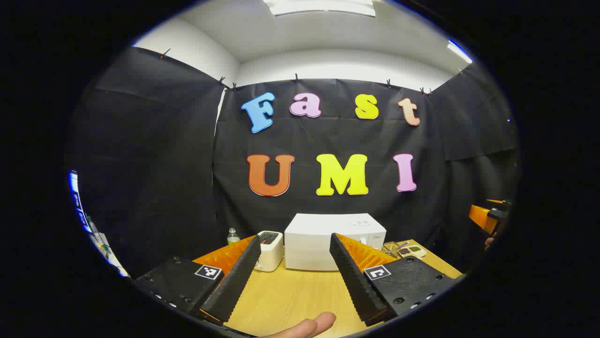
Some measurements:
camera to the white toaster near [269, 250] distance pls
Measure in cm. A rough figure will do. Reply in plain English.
Along the camera's viewing axis, the white toaster near [269, 250] is 48 centimetres out.
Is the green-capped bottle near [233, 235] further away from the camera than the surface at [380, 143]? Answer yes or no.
no
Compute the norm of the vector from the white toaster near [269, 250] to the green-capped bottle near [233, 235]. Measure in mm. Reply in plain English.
The straight-line distance between the white toaster near [269, 250] and the green-capped bottle near [233, 235] is 192 millimetres.
